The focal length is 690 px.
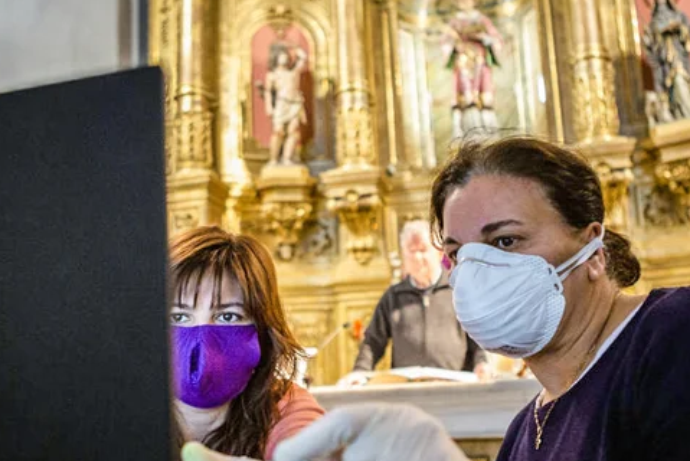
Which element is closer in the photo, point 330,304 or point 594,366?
point 594,366

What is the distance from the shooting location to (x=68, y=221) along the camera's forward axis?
1.50 feet

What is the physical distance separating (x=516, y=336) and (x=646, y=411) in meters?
0.42

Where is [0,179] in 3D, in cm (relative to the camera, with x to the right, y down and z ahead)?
(-24, -4, 48)

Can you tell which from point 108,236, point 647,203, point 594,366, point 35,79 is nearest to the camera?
point 108,236

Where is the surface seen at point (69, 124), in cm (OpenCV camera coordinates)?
(-19, -7, 47)

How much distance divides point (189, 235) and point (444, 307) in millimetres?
3072

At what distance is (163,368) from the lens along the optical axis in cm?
41

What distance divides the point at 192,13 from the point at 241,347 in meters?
6.22

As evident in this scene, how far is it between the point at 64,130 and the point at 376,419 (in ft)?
1.20

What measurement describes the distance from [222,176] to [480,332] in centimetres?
566

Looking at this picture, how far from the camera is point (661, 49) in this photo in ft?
21.0

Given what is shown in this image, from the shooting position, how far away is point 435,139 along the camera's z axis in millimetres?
7259

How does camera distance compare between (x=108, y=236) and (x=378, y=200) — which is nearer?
(x=108, y=236)

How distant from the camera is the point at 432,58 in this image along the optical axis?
757cm

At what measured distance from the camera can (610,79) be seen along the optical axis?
6394 mm

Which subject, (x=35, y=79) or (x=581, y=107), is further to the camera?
(x=581, y=107)

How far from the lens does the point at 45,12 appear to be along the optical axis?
547 cm

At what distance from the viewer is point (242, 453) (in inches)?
51.4

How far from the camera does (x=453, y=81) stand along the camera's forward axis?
23.8ft

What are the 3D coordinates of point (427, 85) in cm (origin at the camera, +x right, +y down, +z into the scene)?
(88, -154, 747)

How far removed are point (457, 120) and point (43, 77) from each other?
3.87 metres

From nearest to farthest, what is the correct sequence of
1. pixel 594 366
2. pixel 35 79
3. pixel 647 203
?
pixel 594 366 → pixel 35 79 → pixel 647 203
